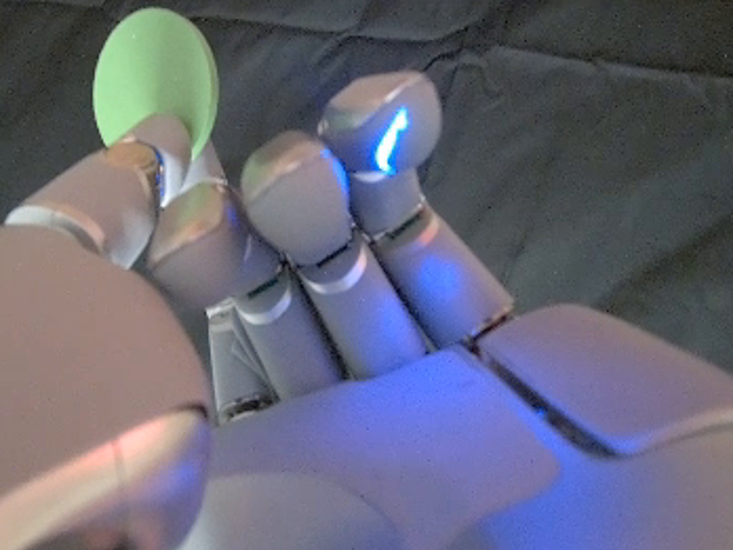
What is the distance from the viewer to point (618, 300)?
1.808 ft

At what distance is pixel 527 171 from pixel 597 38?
0.125 metres

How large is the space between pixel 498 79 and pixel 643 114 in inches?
5.31

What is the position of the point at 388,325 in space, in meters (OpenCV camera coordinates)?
(0.003, 0.009, 0.096)

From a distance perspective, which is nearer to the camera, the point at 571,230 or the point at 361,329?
the point at 361,329

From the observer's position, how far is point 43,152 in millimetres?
526

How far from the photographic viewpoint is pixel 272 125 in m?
0.519

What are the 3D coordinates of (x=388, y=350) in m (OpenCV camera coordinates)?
(0.003, 0.014, 0.096)

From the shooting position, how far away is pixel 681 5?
505mm

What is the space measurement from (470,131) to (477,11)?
0.107 metres

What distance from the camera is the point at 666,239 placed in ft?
1.776

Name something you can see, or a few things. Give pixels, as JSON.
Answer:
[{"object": "coin", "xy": [154, 81]}]

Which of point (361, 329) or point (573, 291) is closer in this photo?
point (361, 329)

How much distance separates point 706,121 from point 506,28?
197mm

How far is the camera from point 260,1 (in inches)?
19.70

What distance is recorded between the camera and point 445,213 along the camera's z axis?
53.4cm

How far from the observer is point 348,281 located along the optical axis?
0.308 feet
